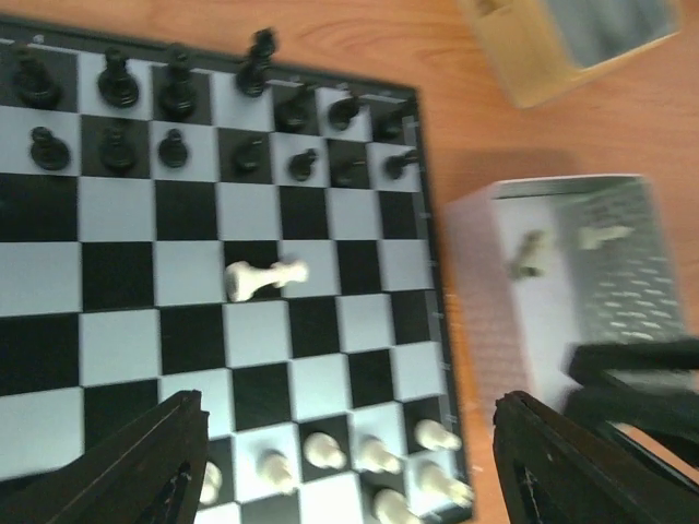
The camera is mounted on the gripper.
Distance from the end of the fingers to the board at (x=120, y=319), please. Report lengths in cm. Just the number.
14
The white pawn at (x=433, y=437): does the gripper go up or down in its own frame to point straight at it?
down
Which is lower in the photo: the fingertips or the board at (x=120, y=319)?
the fingertips
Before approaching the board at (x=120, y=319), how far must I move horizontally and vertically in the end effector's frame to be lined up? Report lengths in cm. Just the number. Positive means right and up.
(-11, -3)
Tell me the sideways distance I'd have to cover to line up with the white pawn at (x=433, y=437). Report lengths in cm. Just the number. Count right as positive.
+5
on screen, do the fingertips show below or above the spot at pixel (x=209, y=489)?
above
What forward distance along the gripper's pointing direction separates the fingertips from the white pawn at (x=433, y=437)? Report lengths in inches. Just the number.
4
